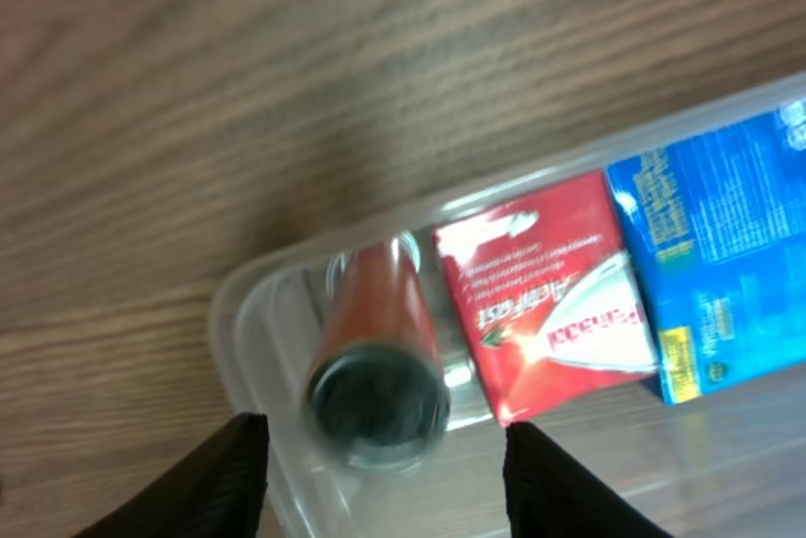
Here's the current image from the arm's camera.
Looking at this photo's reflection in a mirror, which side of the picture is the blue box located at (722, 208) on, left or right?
left
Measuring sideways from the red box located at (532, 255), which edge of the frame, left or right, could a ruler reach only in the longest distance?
left
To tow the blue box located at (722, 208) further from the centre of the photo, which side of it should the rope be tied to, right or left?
right
